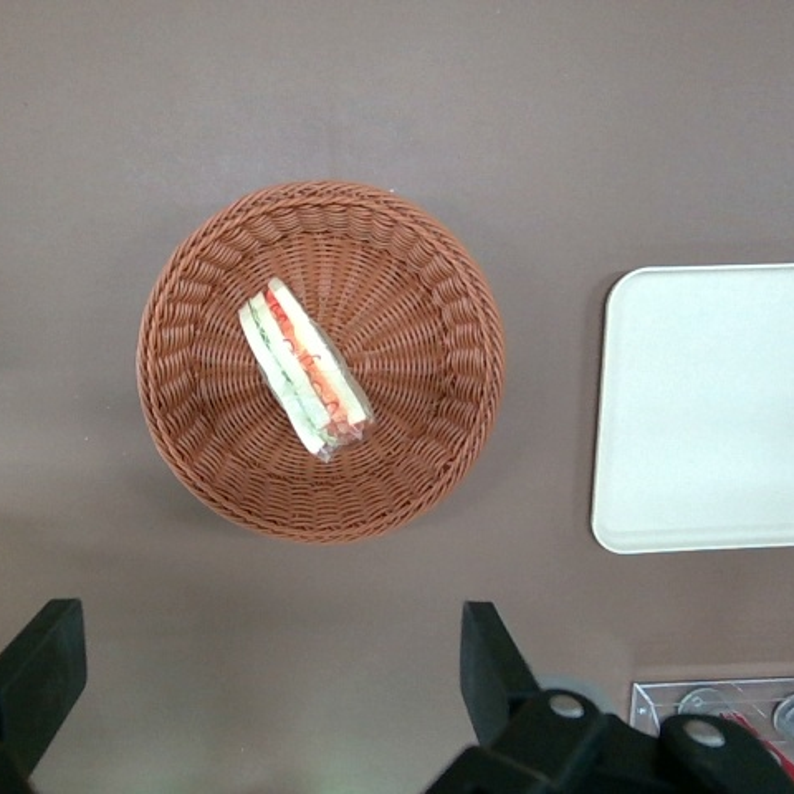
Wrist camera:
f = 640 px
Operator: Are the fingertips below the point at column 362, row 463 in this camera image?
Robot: yep
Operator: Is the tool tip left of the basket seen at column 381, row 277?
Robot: yep
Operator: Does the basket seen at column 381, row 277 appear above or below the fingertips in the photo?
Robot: above
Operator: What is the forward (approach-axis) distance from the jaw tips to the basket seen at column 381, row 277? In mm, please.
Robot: 394
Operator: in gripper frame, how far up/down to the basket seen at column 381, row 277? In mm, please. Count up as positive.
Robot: 96
